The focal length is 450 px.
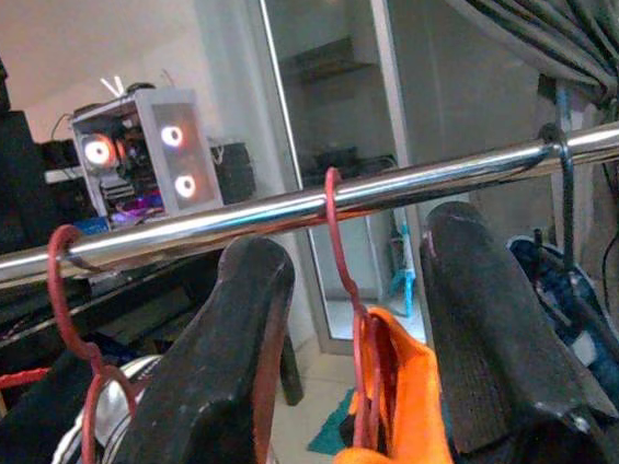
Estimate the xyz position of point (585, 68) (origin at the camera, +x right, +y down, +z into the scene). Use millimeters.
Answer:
(595, -354, 924)

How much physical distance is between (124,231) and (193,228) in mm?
37

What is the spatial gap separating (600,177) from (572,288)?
2.485 ft

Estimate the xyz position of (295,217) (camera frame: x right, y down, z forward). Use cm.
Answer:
(-0.8, -0.8, 24.3)

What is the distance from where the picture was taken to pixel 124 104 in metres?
1.195

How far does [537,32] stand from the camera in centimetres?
92.2

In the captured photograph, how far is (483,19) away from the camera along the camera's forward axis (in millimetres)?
958

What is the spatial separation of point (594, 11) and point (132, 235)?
104.9 centimetres

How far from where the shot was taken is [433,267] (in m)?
0.083

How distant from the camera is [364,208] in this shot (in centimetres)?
24.6

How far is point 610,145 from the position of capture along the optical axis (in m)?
0.240

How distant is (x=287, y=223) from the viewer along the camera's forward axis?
0.244 m

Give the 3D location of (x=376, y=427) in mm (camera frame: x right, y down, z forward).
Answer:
(35, 103, 233)

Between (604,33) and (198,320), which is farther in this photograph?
(604,33)

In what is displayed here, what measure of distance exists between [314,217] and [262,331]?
175mm

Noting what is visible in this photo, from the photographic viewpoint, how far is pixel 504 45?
99.3 centimetres

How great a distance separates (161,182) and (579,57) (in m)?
1.023

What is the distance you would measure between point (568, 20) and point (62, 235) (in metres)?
1.053

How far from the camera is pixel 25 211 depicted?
931mm
